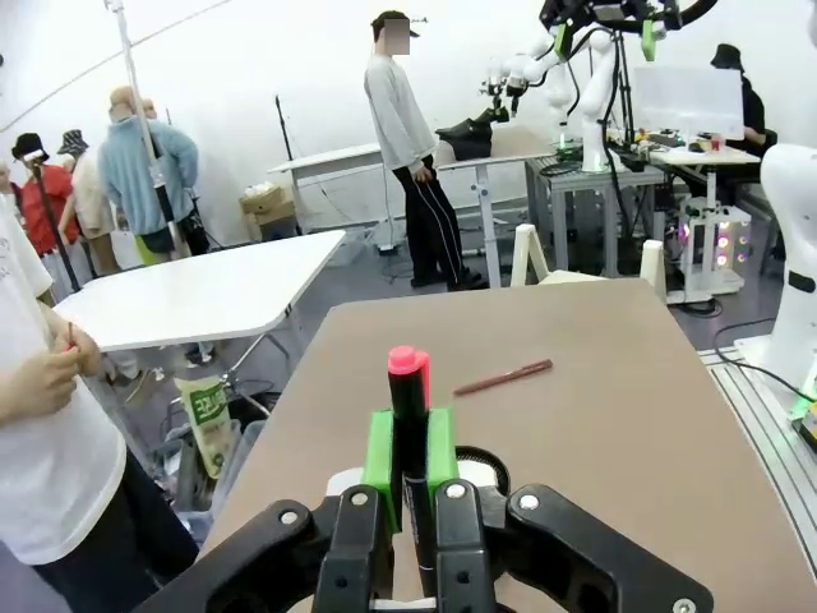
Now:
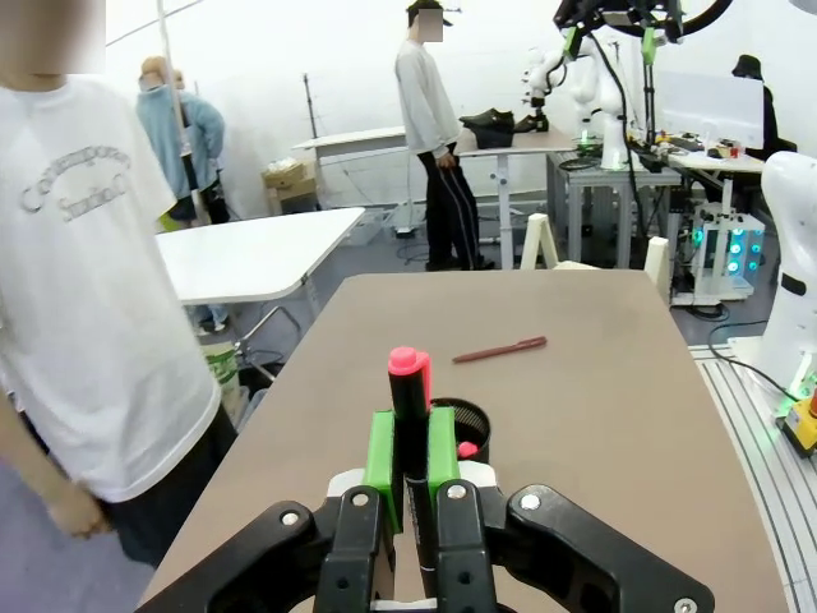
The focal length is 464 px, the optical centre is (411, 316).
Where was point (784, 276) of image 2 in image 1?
[791, 274]
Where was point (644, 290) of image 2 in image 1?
[644, 298]
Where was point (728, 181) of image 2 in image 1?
[711, 175]
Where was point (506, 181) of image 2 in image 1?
[487, 192]
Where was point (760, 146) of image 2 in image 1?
[741, 136]
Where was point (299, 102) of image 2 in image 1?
[272, 125]
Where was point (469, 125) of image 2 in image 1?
[445, 138]
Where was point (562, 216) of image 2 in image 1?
[545, 222]
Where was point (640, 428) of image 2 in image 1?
[661, 454]
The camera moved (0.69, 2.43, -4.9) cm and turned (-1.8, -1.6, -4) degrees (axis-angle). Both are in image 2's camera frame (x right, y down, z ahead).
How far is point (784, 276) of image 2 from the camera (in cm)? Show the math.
In image 1: (791, 274)
Lens distortion: too large to triangulate
Estimated depth ≈ 58.9 cm
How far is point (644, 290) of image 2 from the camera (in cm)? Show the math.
In image 1: (644, 298)
Lens distortion: too large to triangulate
Estimated depth ≈ 75.7 cm
